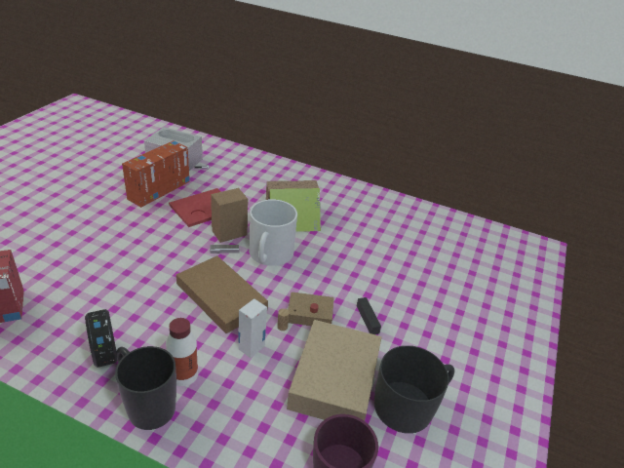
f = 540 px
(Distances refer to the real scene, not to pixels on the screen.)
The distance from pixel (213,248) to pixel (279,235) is 15cm.
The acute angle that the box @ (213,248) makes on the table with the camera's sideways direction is 8 deg.
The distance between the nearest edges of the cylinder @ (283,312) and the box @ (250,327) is 4cm.
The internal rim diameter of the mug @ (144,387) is 7cm.
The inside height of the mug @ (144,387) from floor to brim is 9cm.
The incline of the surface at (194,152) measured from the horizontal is 90 deg.
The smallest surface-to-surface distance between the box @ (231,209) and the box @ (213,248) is 2cm.
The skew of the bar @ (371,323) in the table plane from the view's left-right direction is 74 deg.
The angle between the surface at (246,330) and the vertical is 0 deg.
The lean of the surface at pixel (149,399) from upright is 2 deg.
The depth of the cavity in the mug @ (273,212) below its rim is 9cm.
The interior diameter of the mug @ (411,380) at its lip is 10cm.
